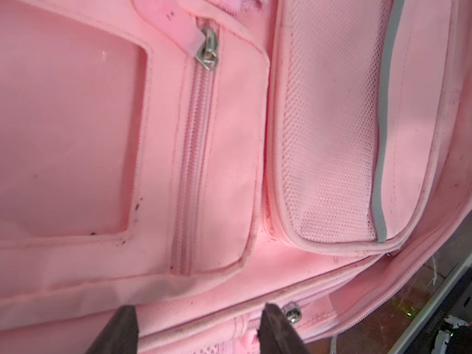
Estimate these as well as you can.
- alignment offset from the tool axis to the grey reflective strip at pixel (383, 108): Right by 11.5 centimeters, up by 4.0 centimeters
